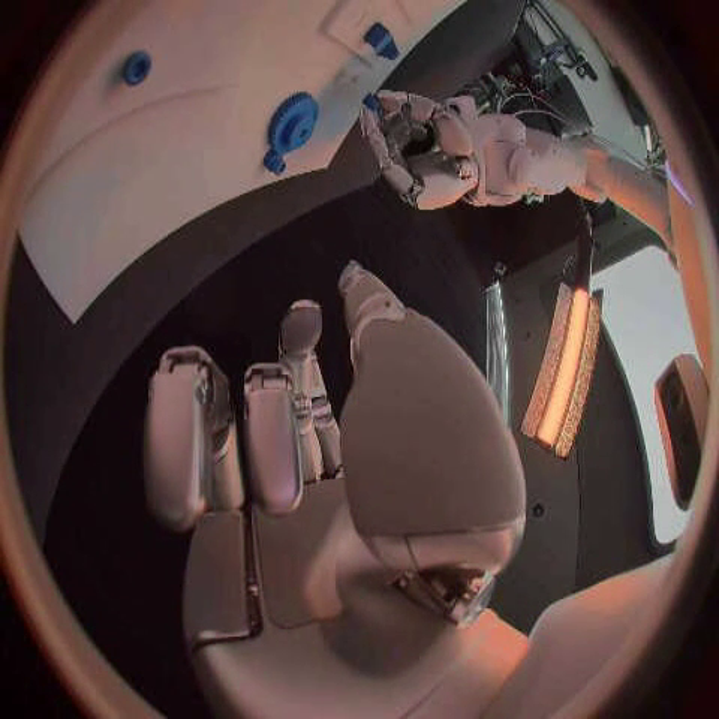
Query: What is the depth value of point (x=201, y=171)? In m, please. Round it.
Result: 0.12 m
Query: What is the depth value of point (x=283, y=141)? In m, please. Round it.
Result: 0.16 m
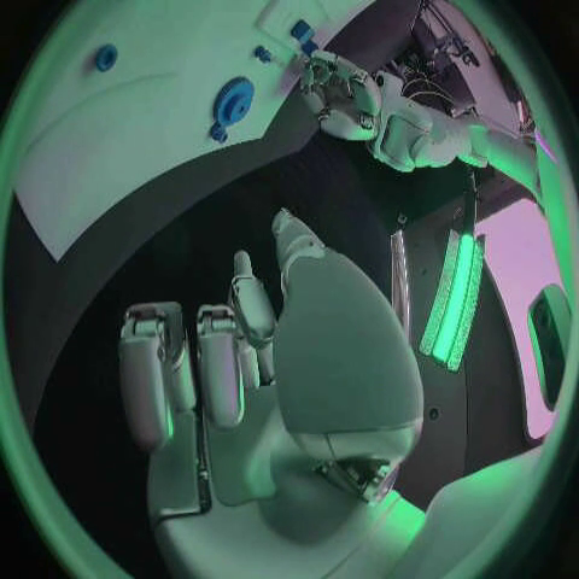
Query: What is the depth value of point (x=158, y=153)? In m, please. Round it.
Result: 0.13 m
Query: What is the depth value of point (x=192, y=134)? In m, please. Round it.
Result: 0.15 m
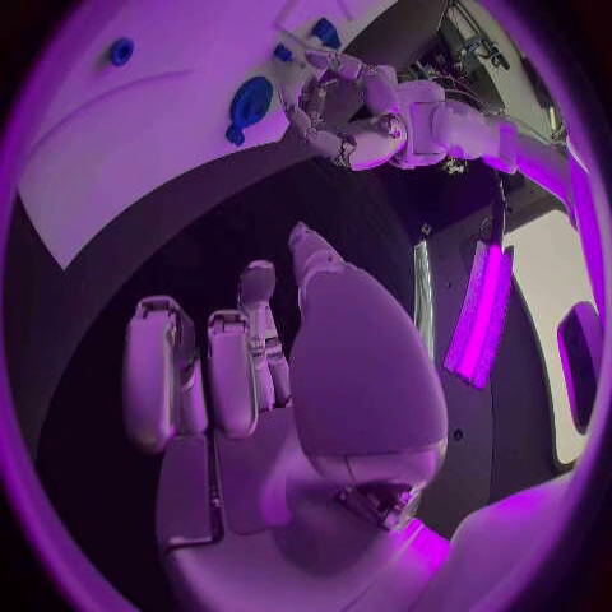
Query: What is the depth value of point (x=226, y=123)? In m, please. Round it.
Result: 0.16 m
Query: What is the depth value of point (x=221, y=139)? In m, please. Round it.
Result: 0.18 m
